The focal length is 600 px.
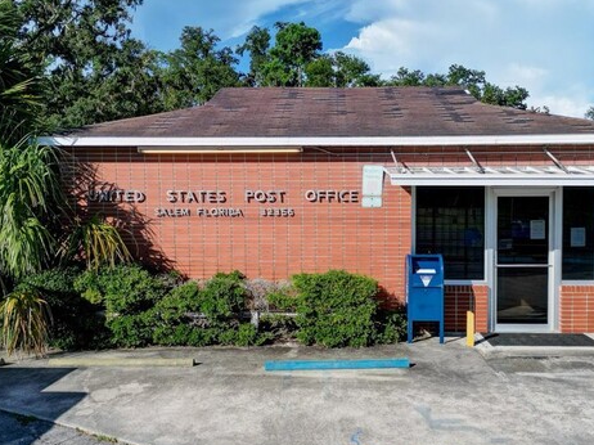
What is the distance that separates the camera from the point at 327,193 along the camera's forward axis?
373 inches

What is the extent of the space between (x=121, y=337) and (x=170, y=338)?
679mm

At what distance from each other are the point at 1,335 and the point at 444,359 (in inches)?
231

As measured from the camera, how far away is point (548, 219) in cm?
927

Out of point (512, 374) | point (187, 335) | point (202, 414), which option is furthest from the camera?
point (187, 335)

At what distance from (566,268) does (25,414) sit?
306 inches

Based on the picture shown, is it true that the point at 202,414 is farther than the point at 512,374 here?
No

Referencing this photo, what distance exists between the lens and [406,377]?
7.20 m

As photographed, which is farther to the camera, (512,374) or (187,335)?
(187,335)

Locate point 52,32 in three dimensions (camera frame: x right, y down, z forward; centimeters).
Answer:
(-954, -740, 2406)

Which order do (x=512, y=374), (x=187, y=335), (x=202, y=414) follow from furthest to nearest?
(x=187, y=335) > (x=512, y=374) > (x=202, y=414)

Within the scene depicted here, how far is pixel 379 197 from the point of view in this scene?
9.40m

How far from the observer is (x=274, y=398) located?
21.6ft

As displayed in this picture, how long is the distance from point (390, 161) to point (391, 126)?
0.70 metres

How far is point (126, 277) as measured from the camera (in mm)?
8786

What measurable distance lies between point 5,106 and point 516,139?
7830mm

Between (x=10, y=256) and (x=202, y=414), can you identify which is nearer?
(x=202, y=414)

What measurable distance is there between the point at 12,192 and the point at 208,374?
368cm

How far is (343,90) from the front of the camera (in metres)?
13.8

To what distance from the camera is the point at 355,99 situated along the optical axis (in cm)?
1254

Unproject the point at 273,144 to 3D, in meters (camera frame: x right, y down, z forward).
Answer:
(-0.36, -1.20, 9.28)

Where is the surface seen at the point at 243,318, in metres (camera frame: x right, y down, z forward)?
(-0.80, 1.45, 9.00)

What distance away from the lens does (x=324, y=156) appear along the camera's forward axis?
9.50 meters
